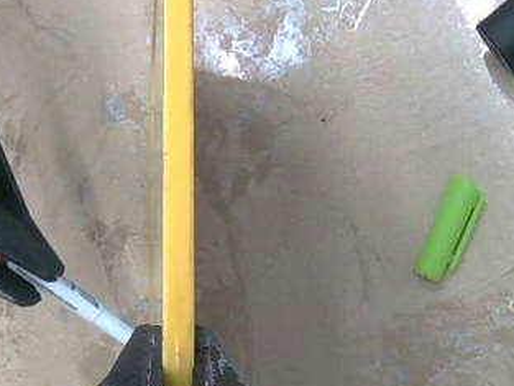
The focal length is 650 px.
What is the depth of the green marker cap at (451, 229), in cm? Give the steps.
Physical span ≈ 4.0 cm
Edge pixels: (431, 280), (470, 183)
Span in the image = √((470 − 431)² + (280 − 183)²) = 105 px
Depth = focal length × physical span / span in the image = 650 × 4.0 / 105 = 24.8 cm
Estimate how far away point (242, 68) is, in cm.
31.6
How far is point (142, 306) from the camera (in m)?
0.330
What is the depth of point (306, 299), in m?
0.287
